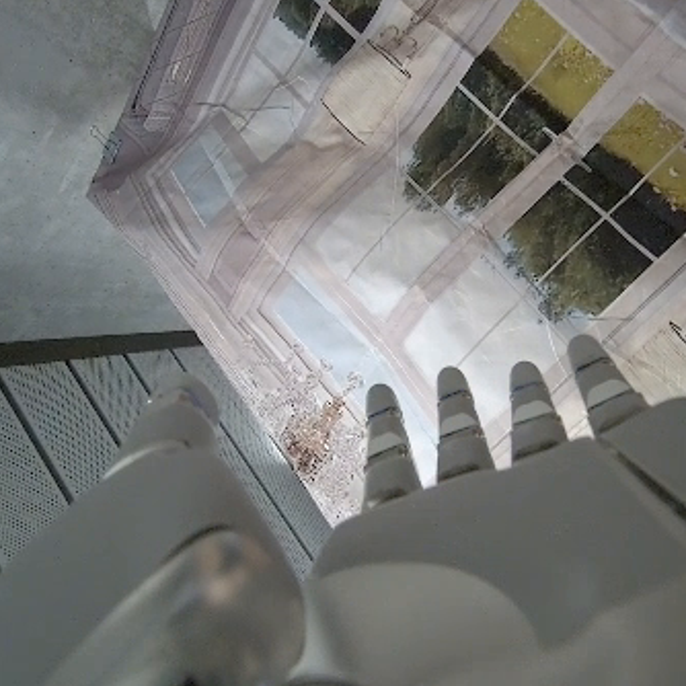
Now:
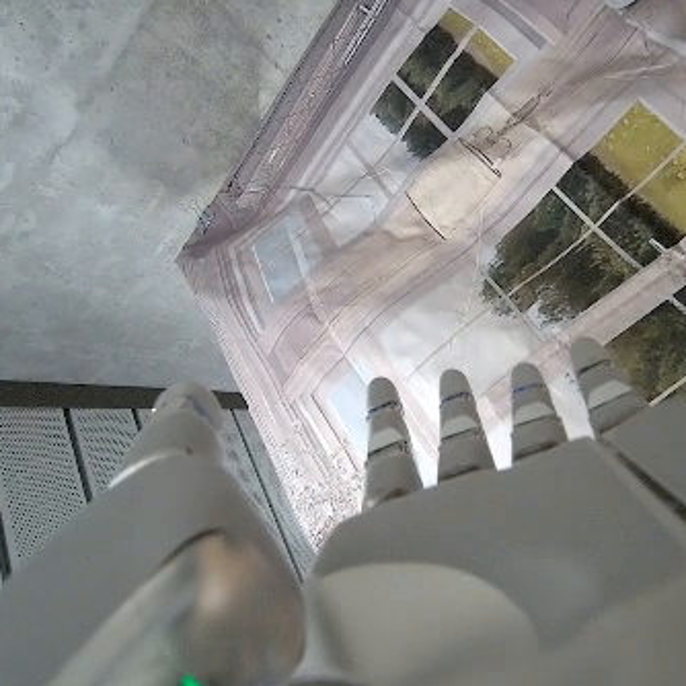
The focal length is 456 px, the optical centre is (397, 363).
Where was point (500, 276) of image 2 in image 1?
[418, 175]
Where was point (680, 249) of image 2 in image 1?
[568, 134]
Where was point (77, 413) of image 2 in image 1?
[6, 373]
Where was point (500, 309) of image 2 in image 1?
[421, 205]
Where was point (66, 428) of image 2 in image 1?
[0, 390]
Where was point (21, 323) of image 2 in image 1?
out of view
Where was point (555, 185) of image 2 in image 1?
[460, 83]
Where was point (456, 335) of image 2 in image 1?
[386, 235]
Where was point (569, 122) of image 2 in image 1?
[468, 17]
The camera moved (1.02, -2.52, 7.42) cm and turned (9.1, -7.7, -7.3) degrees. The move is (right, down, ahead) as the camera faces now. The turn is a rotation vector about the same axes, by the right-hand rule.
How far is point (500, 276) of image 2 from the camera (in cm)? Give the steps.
Same point in image 1: (418, 175)
Lens distortion: small, but non-square pixels can throw off triangulation
Depth by eye ≈ 58.1 cm
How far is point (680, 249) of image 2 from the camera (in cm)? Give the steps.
Same point in image 1: (568, 134)
Lens distortion: small, but non-square pixels can throw off triangulation
Depth by eye ≈ 50.0 cm
